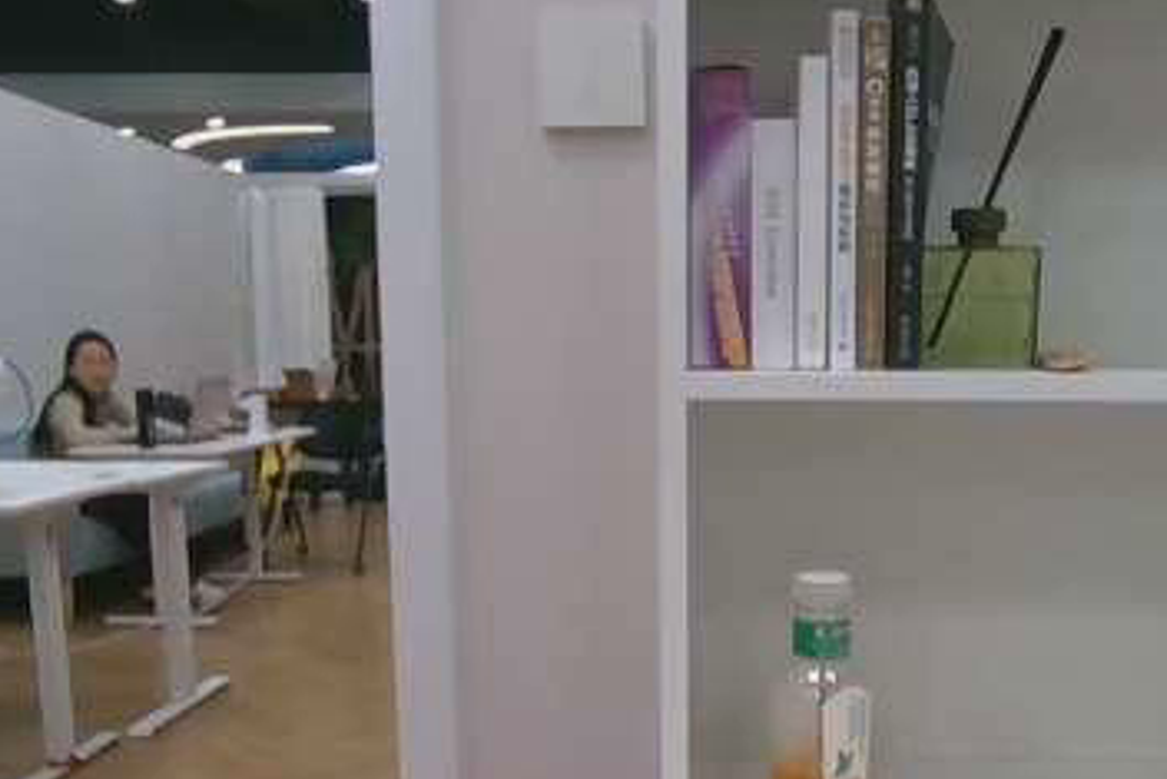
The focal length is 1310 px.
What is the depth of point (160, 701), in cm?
392.7
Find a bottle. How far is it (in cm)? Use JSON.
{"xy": [820, 714], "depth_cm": 89.9}
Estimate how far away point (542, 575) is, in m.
1.14
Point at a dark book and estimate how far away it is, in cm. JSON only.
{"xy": [923, 44], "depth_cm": 87.1}
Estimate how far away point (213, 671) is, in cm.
427.9
